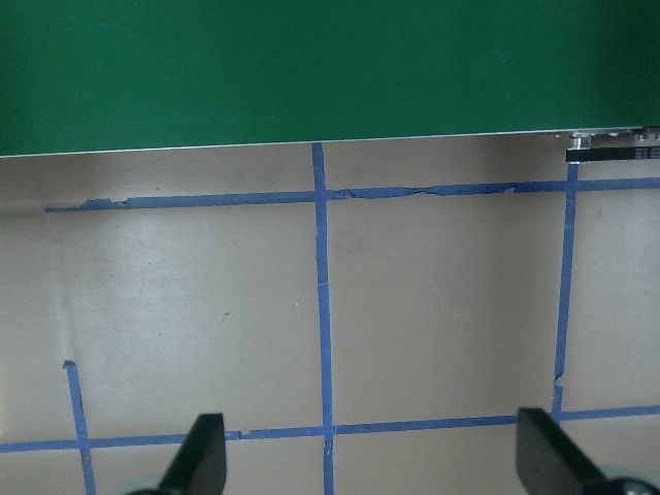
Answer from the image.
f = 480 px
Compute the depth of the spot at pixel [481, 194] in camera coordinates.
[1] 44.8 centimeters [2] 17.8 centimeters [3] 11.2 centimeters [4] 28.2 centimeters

1

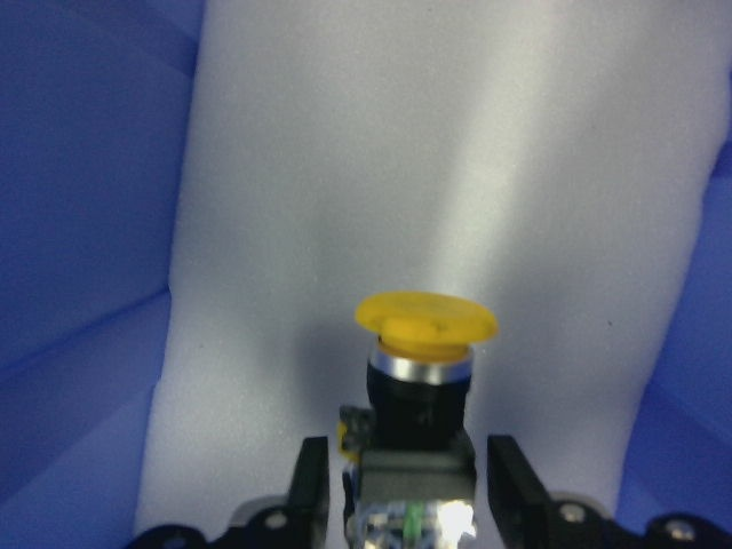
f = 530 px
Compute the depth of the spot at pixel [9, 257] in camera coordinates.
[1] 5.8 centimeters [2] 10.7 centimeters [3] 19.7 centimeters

2

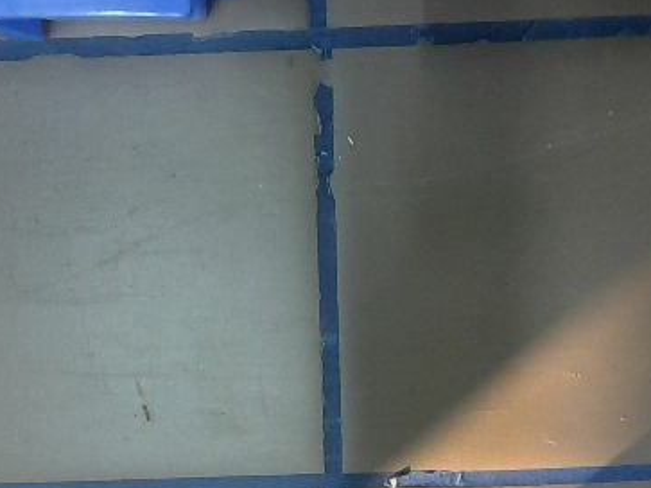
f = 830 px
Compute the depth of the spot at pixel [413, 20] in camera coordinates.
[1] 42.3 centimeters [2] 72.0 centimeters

1

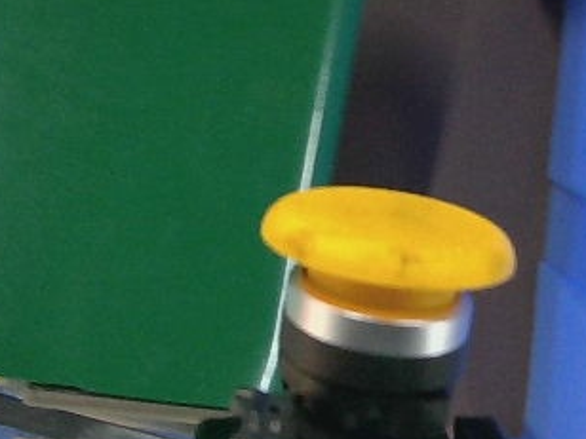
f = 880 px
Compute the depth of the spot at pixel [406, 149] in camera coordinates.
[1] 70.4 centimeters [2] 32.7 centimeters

2

